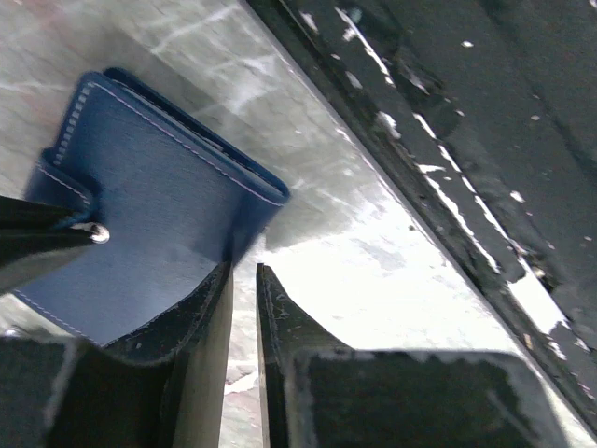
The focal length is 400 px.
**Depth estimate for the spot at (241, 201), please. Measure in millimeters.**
It's 133 mm away.

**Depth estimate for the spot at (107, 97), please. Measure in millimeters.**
It's 123 mm away.

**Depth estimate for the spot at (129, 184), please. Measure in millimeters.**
It's 134 mm away.

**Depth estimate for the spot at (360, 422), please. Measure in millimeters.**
It's 30 mm away.

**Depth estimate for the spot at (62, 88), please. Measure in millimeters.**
It's 133 mm away.

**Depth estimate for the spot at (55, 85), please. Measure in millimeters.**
It's 133 mm away.

